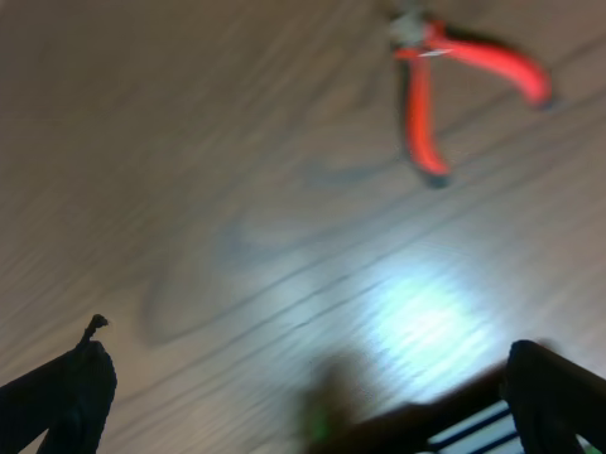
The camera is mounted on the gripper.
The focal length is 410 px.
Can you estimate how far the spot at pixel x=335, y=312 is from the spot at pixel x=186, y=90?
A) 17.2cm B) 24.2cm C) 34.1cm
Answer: A
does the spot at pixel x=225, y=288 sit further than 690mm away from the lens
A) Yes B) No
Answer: B
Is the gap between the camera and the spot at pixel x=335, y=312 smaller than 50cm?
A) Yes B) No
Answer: A
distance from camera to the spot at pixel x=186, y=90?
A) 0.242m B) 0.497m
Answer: A
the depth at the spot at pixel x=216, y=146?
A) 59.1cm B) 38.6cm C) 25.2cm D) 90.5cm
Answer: C
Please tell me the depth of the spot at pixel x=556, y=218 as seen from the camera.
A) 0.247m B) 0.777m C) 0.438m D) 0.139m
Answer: A
